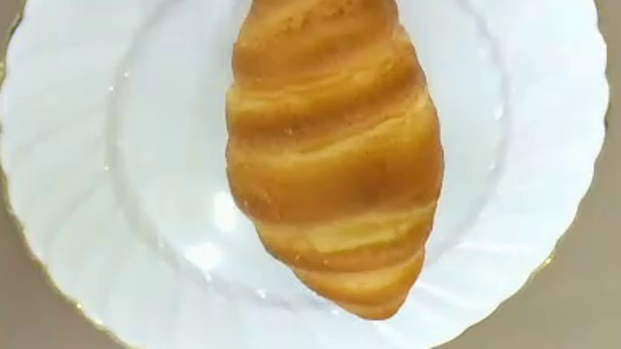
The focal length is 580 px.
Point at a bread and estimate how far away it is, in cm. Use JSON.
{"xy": [332, 153], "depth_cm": 16.3}
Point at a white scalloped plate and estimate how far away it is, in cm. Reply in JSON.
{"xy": [117, 74], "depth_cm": 17.3}
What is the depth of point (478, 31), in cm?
18.6
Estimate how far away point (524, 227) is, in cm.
23.5
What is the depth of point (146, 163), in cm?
19.3
